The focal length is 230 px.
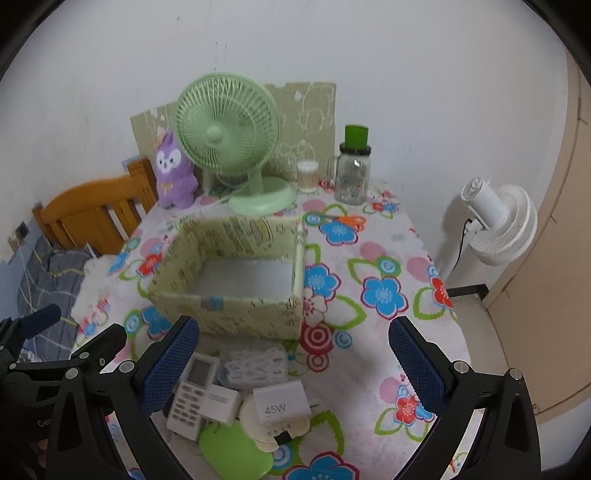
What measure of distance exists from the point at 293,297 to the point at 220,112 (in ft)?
1.024

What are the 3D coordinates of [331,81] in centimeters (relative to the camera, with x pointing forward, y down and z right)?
(43.9, -42.1, 9.3)

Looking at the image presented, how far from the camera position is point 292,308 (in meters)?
0.235

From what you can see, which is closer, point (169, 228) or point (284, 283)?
point (284, 283)

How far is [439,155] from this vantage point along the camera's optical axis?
1.807 ft

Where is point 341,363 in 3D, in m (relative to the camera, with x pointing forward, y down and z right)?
(0.268, 0.145, 0.062)

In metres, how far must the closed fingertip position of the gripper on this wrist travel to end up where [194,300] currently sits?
0.156

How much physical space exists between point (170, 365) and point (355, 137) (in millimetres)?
482

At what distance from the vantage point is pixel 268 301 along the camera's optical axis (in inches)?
9.14

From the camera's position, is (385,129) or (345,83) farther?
(385,129)

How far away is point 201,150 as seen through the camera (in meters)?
0.374

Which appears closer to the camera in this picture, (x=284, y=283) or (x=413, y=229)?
(x=284, y=283)

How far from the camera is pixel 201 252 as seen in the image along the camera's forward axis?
15.07 inches

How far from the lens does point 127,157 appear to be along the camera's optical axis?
21.47 inches

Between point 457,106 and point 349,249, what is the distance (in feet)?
1.846

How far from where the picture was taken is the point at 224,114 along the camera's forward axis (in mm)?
311

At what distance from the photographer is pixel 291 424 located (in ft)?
0.671

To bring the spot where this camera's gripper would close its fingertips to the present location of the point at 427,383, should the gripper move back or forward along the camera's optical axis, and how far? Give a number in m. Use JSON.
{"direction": "back", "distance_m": 0.064}

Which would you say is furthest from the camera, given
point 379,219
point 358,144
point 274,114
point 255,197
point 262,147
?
point 255,197

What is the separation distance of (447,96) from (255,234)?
0.646m

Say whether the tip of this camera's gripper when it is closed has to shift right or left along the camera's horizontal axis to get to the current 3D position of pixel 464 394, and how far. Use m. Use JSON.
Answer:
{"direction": "right", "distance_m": 0.055}

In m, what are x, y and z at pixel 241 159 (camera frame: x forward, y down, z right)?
(0.385, -0.171, -0.096)

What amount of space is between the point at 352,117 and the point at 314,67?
17.1cm

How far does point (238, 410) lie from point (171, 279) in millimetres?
201

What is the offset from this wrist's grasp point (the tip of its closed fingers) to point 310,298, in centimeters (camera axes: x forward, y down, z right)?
(21.8, 3.4, 2.4)

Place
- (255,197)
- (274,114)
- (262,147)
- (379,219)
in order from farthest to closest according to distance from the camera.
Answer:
(255,197)
(379,219)
(262,147)
(274,114)

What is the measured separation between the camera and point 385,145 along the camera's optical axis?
553 millimetres
